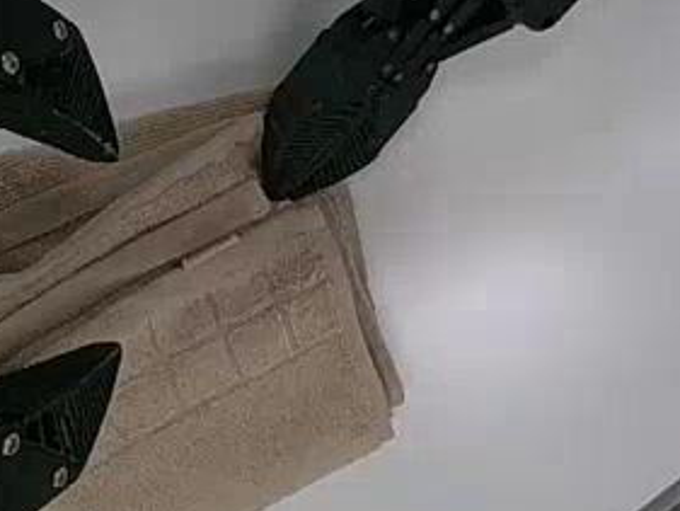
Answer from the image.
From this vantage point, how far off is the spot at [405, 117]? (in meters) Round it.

Maybe 0.24 m.

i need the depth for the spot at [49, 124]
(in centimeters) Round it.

That's 15 cm.

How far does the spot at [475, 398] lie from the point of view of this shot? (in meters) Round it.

0.38 m.

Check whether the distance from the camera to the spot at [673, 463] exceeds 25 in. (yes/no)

no

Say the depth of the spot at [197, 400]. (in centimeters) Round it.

The depth is 26 cm.

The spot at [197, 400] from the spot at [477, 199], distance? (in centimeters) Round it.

It's about 20 cm.

